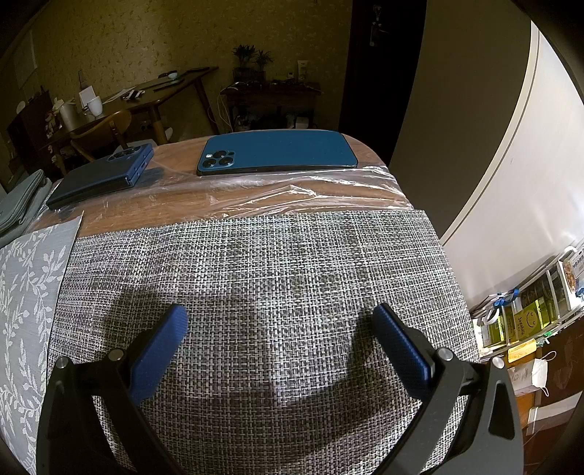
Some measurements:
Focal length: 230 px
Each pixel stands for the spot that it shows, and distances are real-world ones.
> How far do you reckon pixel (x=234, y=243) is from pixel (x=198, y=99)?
1713 millimeters
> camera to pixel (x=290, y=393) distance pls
87 millimeters
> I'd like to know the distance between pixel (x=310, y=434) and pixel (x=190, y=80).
1391 millimeters
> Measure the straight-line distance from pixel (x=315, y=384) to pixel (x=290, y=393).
12 millimeters
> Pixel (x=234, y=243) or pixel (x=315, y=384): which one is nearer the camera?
Pixel (x=315, y=384)
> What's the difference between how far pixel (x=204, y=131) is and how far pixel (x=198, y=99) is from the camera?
223 millimeters
